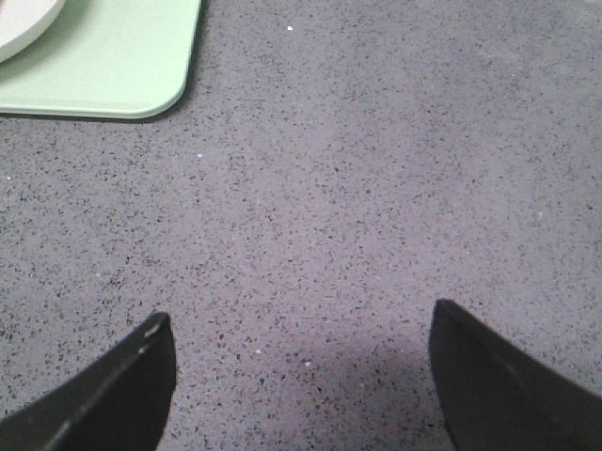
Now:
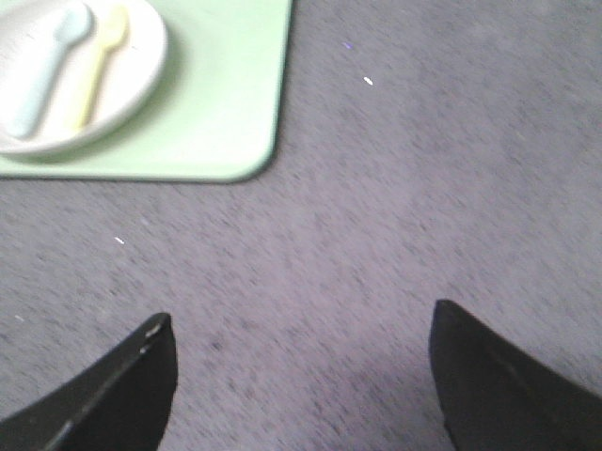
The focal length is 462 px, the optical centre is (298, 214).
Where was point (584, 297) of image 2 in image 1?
[483, 234]
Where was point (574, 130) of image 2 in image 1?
[481, 83]
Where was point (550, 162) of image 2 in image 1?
[459, 112]
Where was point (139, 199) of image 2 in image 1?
[34, 135]
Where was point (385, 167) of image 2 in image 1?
[302, 112]
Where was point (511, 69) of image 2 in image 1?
[427, 26]
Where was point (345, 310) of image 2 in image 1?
[255, 248]
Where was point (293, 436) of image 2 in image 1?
[194, 371]
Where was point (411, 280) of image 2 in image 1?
[323, 219]
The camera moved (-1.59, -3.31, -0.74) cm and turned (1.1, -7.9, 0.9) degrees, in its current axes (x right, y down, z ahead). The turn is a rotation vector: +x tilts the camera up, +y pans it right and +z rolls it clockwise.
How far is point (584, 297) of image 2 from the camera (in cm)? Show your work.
In image 1: (483, 234)
Lens distortion: small
With the camera's turn undone = (483, 234) rotated by (-1.1, 7.9, -0.9) degrees = (562, 241)
Disparity in y = 241 - 297 = -56 px
Pixels from centre = 241 - 214 = 27 px
Depth = (focal length · move down - pixels from centre · move ahead) / disparity = (462 · (-3.31) - 27 · (-0.74)) / (-56) = (-1529.22 - (-19.98)) / (-56) = -1509.24 / (-56) = 27.0 cm
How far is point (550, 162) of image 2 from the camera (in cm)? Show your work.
In image 1: (459, 112)
Lens distortion: small
With the camera's turn undone = (459, 112) rotated by (-1.1, 7.9, -0.9) degrees = (532, 112)
Disparity in y = 112 - 162 = -50 px
Pixels from centre = 112 - 214 = -102 px
Depth = (focal length · move down - pixels from centre · move ahead) / disparity = (462 · (-3.31) - (-102) · (-0.74)) / (-50) = (-1529.22 - 75.48) / (-50) = -1604.7 / (-50) = 32.1 cm
